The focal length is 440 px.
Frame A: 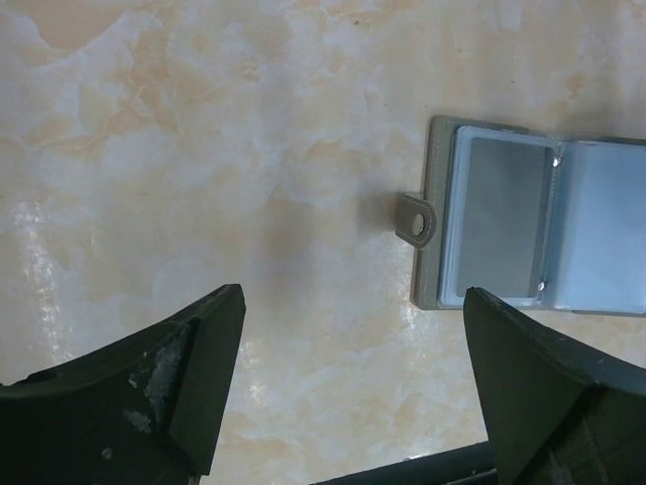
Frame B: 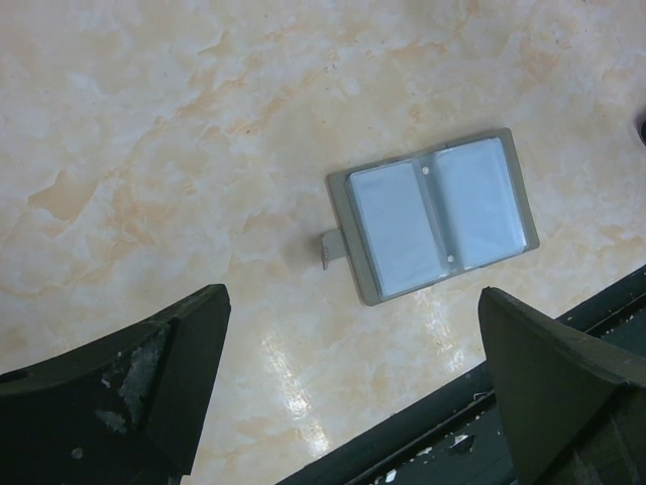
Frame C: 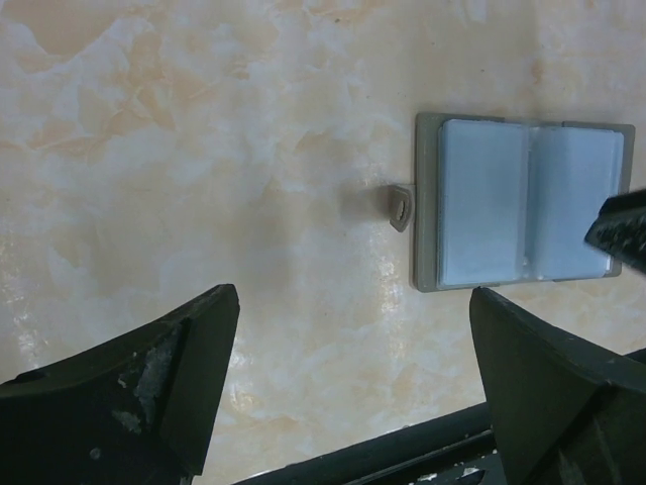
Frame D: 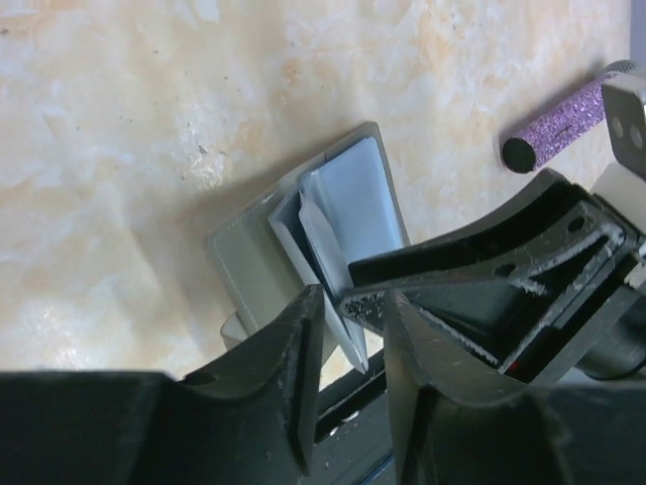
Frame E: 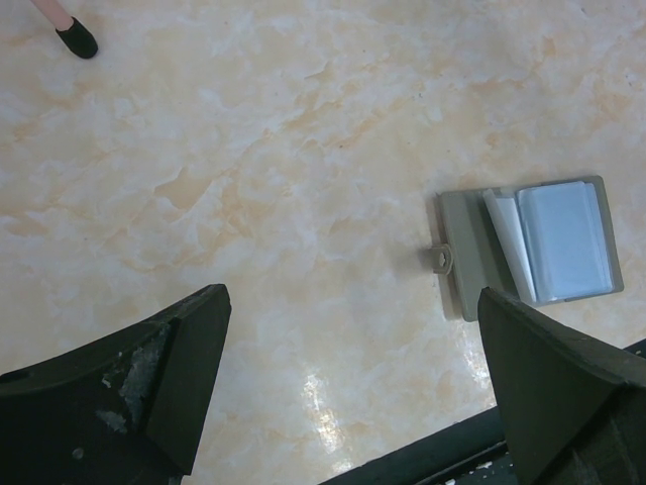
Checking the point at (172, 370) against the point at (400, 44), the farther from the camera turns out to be the point at (400, 44).
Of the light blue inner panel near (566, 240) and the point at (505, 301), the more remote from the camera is the light blue inner panel near (566, 240).
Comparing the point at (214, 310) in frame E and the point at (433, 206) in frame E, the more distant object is the point at (433, 206) in frame E.
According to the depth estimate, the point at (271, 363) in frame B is 31.9 cm from the camera.
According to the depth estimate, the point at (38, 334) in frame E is 32.0 cm from the camera.
